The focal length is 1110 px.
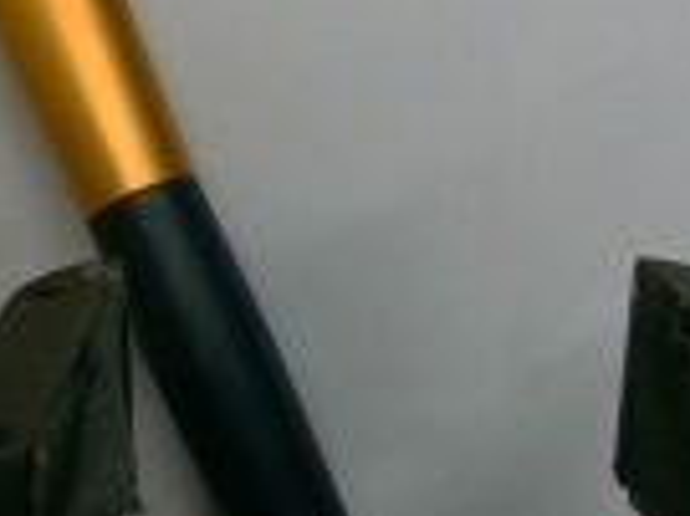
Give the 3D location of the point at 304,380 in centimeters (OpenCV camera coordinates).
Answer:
(-0.5, 1.4, 12.3)

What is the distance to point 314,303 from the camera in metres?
0.12

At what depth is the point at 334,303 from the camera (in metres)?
0.12

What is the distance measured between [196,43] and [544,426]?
0.193 feet

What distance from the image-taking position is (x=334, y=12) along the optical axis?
0.428ft

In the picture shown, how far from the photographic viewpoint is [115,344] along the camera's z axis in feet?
0.29

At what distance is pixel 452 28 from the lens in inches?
5.23

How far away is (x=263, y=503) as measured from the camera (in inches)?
4.40

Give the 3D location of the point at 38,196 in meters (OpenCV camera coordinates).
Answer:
(-0.034, -0.007, 0.121)

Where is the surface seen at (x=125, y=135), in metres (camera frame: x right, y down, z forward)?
(-0.023, -0.013, 0.113)

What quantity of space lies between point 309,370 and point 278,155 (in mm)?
25

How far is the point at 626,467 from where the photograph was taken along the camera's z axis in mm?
101

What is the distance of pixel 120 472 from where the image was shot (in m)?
0.09

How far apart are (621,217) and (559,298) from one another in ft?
0.04

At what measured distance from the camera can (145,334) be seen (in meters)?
0.11
